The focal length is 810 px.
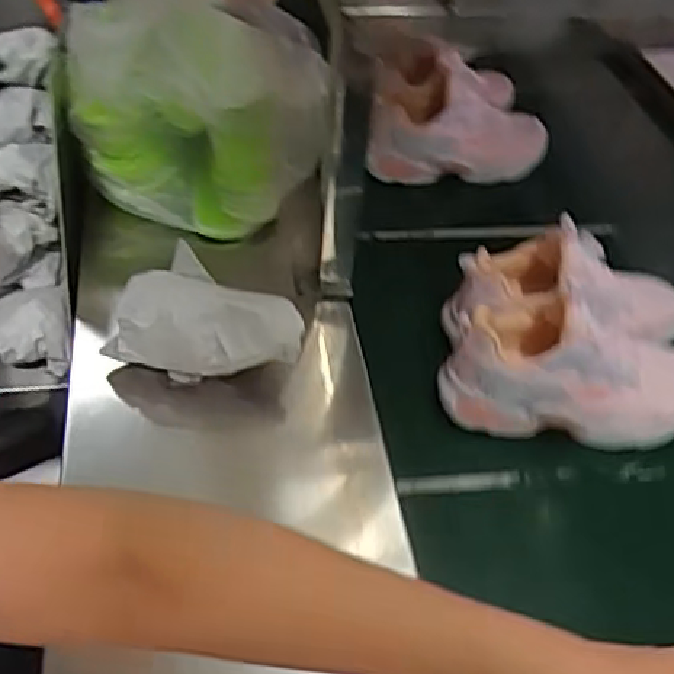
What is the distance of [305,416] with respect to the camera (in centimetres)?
90.4

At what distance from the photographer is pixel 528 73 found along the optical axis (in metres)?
1.190

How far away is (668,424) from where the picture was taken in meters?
0.670

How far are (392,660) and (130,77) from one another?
53.4cm

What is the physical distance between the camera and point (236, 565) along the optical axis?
369 millimetres

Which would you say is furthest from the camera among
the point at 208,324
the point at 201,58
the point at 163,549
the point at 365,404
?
the point at 365,404

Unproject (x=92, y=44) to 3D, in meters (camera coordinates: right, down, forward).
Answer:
(-0.216, -0.258, 0.709)

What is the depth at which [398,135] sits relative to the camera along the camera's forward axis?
907 mm

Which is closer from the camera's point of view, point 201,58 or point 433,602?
point 433,602

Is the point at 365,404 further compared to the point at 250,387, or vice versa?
the point at 365,404

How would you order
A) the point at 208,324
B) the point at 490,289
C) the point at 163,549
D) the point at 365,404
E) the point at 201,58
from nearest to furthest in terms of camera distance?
the point at 163,549, the point at 208,324, the point at 490,289, the point at 201,58, the point at 365,404

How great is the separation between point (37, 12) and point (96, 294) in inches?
11.74

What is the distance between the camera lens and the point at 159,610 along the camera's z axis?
1.188 ft

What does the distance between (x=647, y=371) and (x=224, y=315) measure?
1.135 feet

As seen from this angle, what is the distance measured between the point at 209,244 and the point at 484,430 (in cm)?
33.4

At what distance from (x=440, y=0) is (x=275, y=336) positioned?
10.62 inches

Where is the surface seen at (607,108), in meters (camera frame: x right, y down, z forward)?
(0.405, -0.342, 1.243)

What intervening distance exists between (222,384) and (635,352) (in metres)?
0.338

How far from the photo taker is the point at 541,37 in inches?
23.37

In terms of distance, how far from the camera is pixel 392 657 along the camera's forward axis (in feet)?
1.282

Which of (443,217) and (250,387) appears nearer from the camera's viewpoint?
(250,387)

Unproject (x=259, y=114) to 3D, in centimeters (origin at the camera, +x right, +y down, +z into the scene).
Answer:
(-6.8, -19.4, 70.4)

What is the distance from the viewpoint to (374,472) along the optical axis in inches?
36.31
